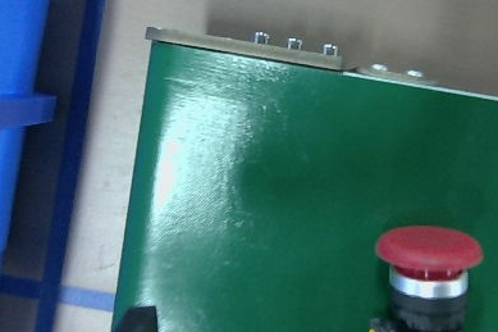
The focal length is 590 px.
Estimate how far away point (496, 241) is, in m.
0.28
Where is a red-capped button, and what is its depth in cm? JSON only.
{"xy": [425, 253], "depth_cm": 25.3}
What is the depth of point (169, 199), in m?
0.27
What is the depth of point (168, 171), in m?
0.28
